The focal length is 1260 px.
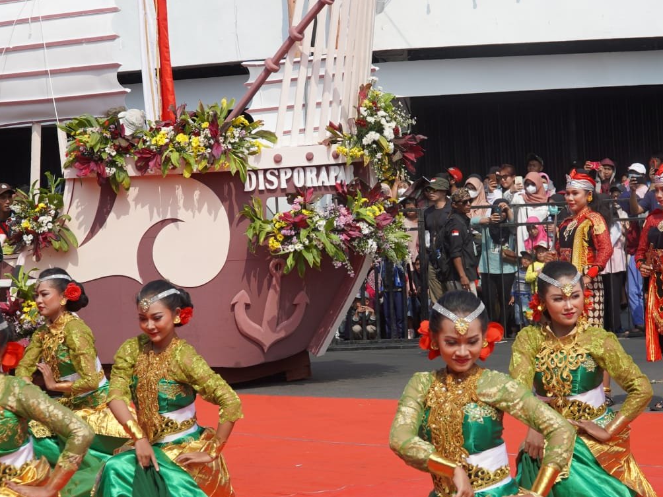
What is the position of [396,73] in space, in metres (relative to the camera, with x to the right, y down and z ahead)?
(0.94, -2.52, 18.09)

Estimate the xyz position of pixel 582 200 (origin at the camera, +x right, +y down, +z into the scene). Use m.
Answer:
(1.84, -0.35, 9.17)

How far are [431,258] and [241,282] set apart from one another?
300 centimetres

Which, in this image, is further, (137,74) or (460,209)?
(137,74)

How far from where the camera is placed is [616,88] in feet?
62.8

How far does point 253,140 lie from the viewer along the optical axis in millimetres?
10973

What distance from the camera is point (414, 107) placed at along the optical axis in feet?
63.6

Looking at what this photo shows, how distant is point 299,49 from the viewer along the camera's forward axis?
11.1 metres

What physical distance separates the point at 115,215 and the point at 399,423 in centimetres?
704

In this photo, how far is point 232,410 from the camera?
19.5 ft

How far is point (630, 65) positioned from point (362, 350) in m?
6.44

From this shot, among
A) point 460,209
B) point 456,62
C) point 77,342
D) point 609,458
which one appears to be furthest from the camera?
point 456,62

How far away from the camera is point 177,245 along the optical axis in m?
11.0

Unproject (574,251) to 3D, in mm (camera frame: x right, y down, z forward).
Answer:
(1817, 25, 9342)

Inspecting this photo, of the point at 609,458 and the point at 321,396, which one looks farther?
the point at 321,396

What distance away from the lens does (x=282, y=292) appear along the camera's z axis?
11176 mm

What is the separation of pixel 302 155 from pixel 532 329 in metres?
5.37

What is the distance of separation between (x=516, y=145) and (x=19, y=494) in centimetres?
1528

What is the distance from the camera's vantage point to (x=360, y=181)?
1131 centimetres

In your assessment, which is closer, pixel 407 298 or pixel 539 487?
pixel 539 487

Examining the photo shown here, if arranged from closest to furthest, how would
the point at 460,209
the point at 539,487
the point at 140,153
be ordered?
the point at 539,487 < the point at 140,153 < the point at 460,209

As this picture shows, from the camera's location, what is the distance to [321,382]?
1186cm

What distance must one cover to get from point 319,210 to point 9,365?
6.31 metres
